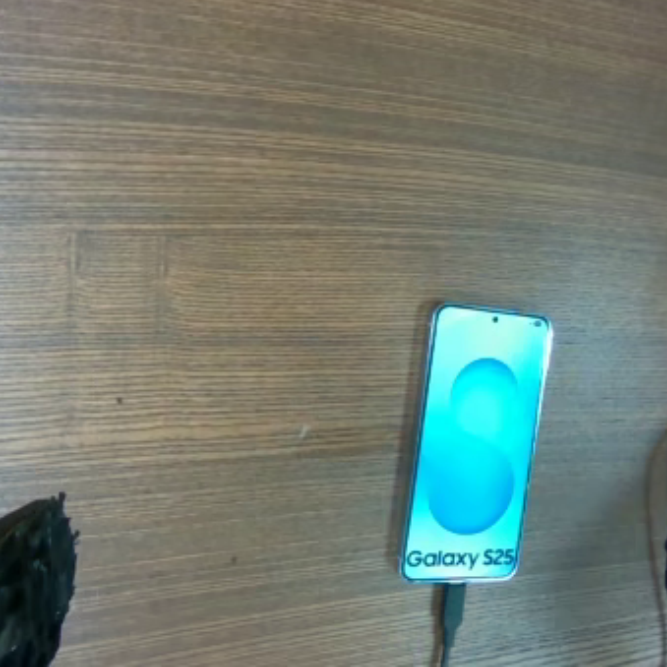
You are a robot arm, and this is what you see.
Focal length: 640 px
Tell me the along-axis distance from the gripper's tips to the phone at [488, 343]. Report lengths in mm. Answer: 224 millimetres in the pointing direction.
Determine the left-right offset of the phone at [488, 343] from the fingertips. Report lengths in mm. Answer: Roughly 56 millimetres right.
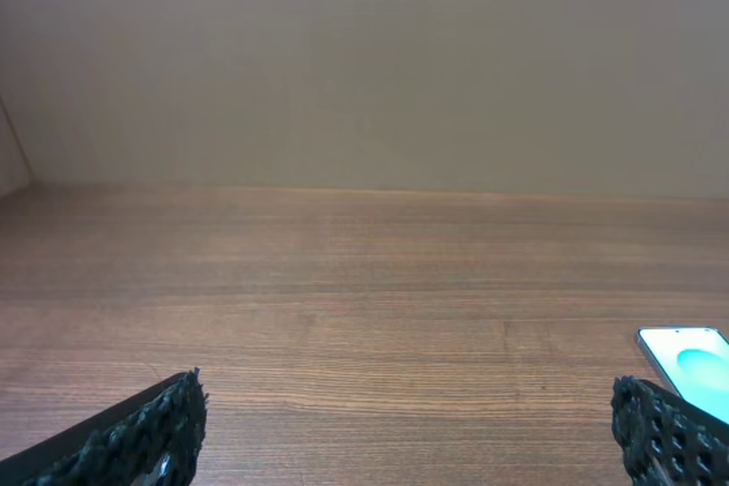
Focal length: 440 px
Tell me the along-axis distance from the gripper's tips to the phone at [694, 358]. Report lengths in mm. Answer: 195 millimetres in the pointing direction.
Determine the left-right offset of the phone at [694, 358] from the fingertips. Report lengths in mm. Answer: Roughly 217 millimetres right.
